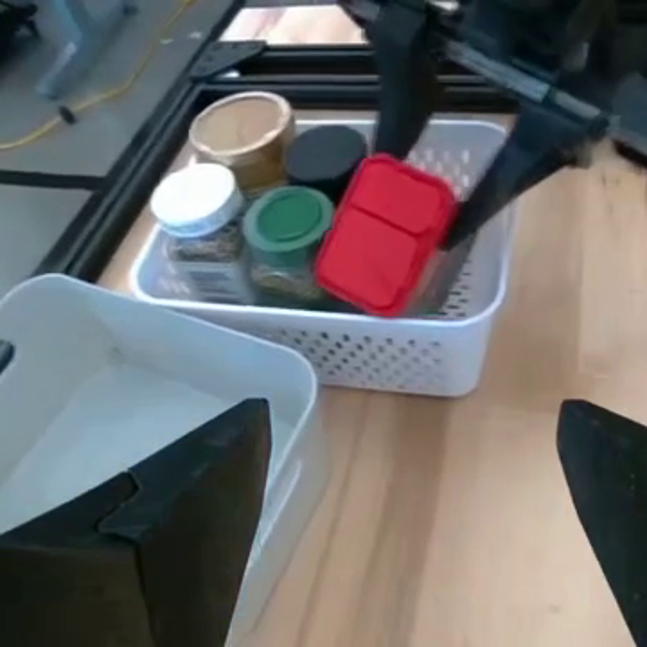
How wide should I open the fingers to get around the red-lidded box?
Around 4.9 cm across.
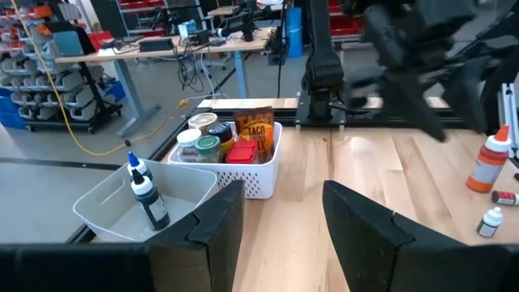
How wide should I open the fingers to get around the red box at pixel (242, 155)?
Around 5.0 cm across.
